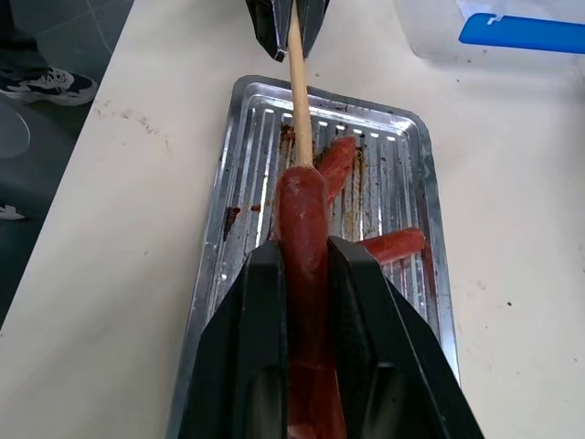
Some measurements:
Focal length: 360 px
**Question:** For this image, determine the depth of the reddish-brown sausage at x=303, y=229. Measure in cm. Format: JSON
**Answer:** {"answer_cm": 8.8}

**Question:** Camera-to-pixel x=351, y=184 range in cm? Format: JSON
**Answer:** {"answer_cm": 22.1}

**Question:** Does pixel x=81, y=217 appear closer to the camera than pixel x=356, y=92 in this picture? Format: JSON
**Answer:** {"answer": true}

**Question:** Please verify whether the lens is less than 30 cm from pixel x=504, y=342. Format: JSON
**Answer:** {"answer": true}

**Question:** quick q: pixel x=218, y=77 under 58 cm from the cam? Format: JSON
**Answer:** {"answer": true}

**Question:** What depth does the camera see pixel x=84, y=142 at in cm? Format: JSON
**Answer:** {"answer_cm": 19.9}

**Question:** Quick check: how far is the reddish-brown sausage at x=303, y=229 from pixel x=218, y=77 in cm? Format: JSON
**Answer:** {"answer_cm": 18.6}

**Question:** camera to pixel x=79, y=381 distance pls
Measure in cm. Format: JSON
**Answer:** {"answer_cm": 15.4}

